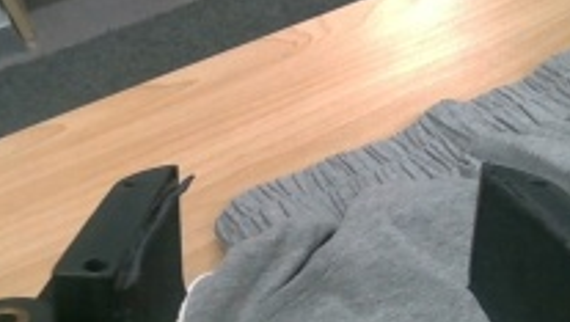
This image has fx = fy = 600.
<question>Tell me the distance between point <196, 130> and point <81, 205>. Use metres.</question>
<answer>Straight line: 0.08m.</answer>
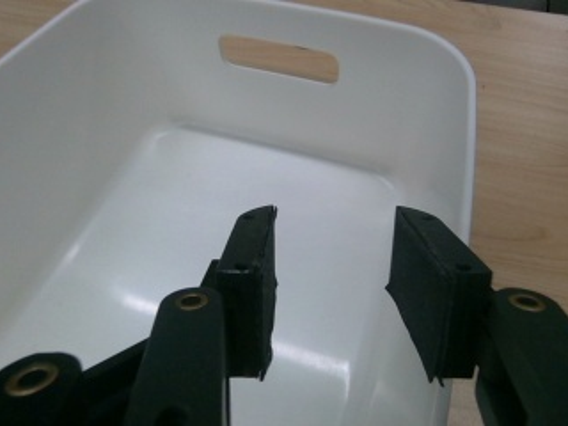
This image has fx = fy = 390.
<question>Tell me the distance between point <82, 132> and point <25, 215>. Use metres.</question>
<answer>Straight line: 0.06m.</answer>
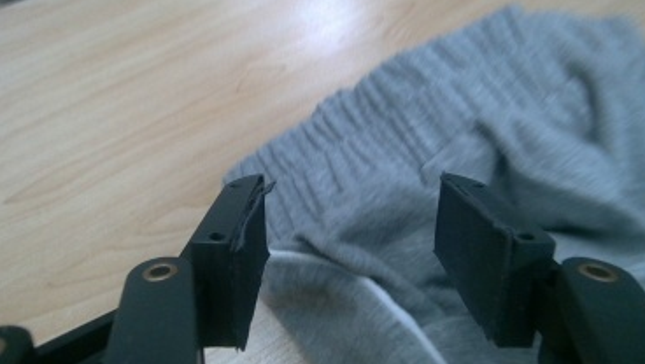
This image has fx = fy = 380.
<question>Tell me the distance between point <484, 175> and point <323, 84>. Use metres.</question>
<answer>Straight line: 0.10m.</answer>
